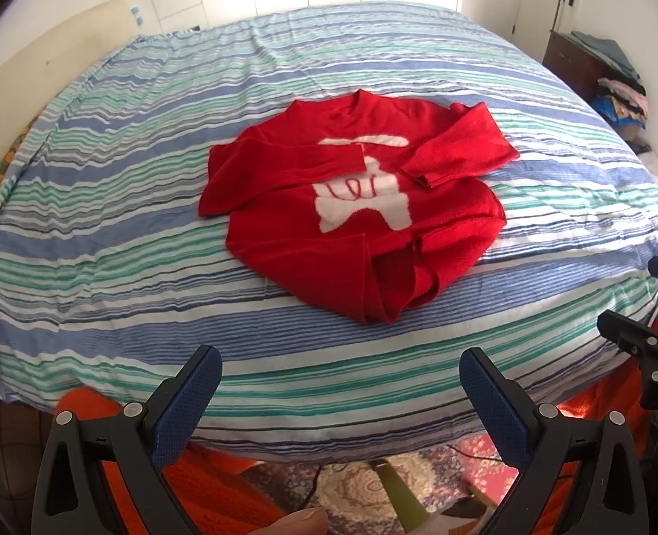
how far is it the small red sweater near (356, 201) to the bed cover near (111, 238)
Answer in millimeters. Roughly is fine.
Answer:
389 mm
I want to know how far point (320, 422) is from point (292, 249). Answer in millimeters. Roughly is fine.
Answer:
173 mm
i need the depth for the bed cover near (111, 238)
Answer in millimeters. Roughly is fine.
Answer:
362 mm
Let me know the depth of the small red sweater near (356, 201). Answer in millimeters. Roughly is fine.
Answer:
328 mm
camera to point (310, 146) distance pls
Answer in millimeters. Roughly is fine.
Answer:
379 mm
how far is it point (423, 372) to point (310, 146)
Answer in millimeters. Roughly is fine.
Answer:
323 mm
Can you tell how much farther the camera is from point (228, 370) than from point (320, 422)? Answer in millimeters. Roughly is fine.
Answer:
35 mm
